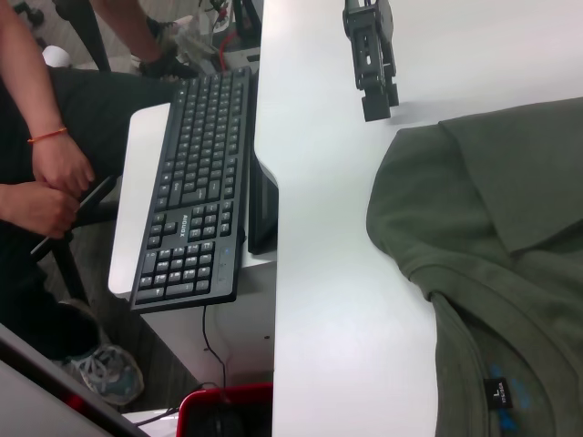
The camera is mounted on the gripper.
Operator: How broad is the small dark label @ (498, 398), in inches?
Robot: 0.5 inches.
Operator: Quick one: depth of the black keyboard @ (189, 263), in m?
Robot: 0.661 meters.
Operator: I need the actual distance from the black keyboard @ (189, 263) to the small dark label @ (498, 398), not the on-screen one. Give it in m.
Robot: 0.436 meters.
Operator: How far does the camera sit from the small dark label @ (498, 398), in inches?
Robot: 11.7 inches.
